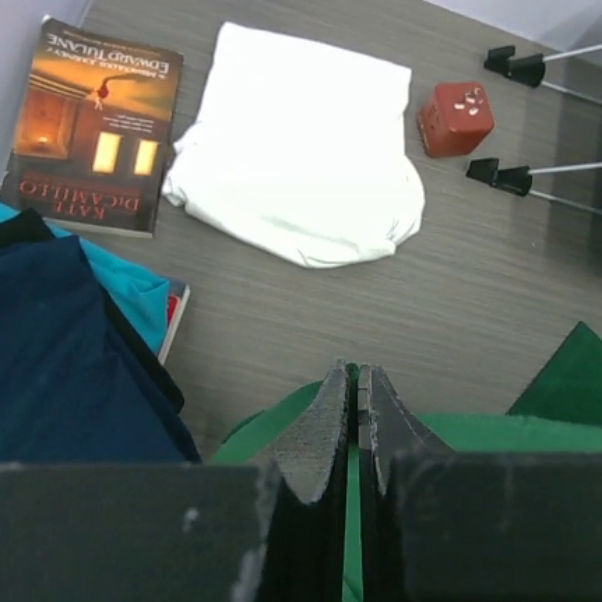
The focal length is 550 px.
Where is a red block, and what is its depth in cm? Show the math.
Pixel: (456, 120)
Edges: (418, 123), (492, 114)
Apparent size = sqrt((492 - 418)**2 + (123 - 114)**2) = 75 px
Actual size ~ 8.0 cm
Distance = focal length * actual size / apparent size = 550 * 8.0 / 75 = 58.7 cm
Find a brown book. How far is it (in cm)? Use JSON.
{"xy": [85, 165], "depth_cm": 50.4}
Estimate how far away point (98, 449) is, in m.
0.358
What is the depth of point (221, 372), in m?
0.505
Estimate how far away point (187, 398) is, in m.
0.494
